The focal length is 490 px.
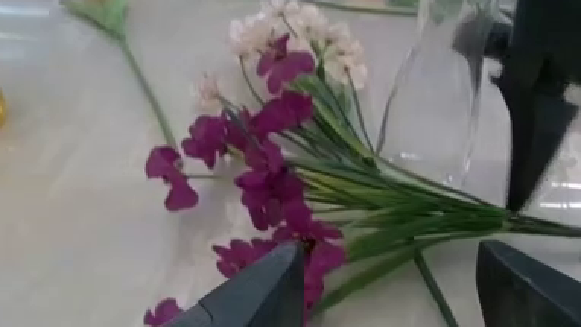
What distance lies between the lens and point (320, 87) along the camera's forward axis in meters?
0.358

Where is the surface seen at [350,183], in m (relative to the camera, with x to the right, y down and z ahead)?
(0.036, 0.012, 0.286)

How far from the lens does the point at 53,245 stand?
264 millimetres

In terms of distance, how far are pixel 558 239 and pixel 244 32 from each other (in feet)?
0.865

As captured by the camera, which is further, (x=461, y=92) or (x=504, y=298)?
(x=461, y=92)

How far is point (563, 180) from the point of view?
0.332m

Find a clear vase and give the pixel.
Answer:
(440, 53)

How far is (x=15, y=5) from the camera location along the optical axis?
50.9 centimetres

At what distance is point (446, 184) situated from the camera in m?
0.301

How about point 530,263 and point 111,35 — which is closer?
point 530,263

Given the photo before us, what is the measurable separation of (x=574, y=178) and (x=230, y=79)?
10.51 inches

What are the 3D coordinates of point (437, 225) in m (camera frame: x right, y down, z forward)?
(0.083, 0.035, 0.271)

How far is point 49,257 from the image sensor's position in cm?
25.7

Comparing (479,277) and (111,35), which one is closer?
(479,277)

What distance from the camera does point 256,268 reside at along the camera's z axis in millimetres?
92

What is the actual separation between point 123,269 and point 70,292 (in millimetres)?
25

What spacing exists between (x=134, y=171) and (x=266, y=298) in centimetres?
25.5

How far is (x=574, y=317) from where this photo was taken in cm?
6.5
